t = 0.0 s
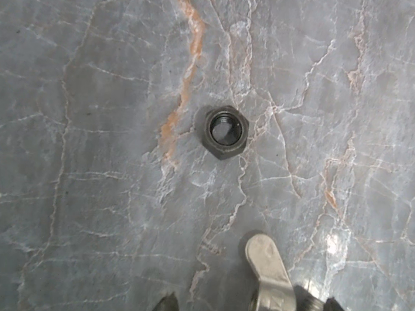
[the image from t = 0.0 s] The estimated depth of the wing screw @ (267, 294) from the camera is 10 cm.
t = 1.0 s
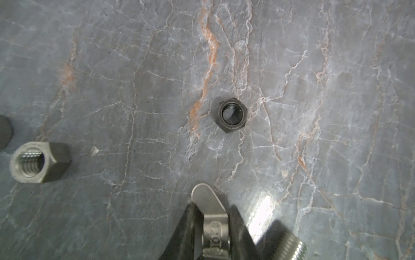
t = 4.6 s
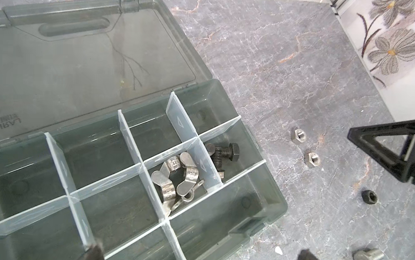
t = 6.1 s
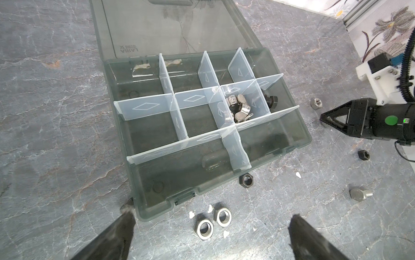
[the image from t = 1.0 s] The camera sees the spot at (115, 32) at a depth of 12 cm.
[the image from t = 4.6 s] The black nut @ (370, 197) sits 38 cm from the camera.
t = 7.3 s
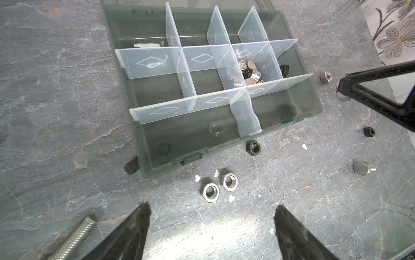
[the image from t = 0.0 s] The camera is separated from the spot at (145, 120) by 13 cm.
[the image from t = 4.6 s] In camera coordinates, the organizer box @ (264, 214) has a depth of 28 cm.
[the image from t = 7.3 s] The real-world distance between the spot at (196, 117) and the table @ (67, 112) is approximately 16 cm.
